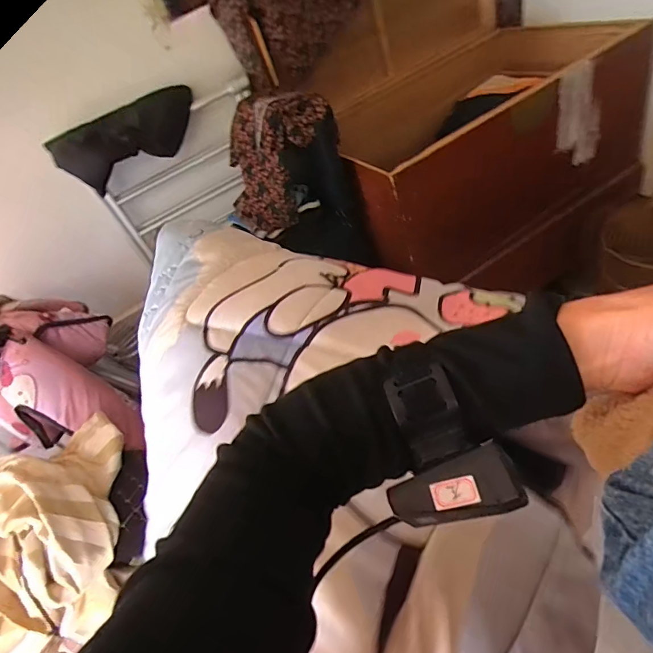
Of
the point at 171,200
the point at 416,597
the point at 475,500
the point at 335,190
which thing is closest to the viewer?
the point at 475,500

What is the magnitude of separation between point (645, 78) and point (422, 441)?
5.649 ft

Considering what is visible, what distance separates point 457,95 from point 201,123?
1.110 metres

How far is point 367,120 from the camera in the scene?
175.8 cm

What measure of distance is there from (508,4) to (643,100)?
642 mm

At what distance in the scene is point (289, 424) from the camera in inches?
10.57

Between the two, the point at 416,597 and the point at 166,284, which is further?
the point at 166,284

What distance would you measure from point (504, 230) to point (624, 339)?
132.9cm

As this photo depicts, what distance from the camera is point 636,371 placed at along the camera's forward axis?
0.776ft

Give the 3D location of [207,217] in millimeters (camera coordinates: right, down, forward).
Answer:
(-411, -379, 1509)

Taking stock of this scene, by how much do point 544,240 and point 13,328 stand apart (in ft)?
5.221

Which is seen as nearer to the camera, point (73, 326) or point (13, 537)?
point (13, 537)

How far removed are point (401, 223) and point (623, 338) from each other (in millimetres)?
1074

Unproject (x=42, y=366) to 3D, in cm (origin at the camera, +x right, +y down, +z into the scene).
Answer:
(-68.0, 9.6, 104.2)

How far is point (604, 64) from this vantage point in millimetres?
1289

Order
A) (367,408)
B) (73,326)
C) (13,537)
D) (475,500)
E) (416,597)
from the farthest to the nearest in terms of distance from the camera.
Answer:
(73,326) > (13,537) > (416,597) > (367,408) > (475,500)

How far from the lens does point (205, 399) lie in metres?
0.484

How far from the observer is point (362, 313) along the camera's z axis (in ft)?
1.738

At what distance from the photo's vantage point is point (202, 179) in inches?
59.43

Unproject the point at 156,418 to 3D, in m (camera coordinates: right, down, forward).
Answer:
(-0.215, 0.116, 0.550)

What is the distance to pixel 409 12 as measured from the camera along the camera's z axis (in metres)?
1.595

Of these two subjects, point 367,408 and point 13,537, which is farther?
point 13,537

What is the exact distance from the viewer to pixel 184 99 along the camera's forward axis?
1439 mm
